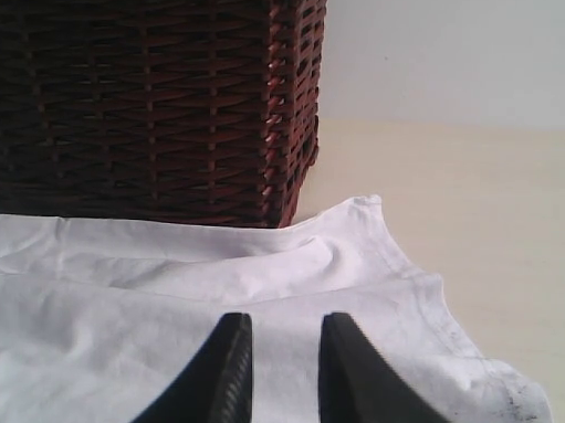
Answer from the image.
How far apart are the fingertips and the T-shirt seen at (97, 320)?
about 10.2 in

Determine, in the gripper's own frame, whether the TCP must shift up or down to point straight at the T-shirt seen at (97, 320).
down

